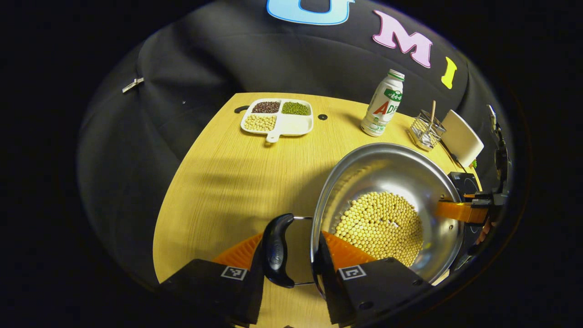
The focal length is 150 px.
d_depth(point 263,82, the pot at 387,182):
224 mm
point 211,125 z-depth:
302 mm
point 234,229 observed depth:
167 mm
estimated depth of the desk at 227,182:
212 mm
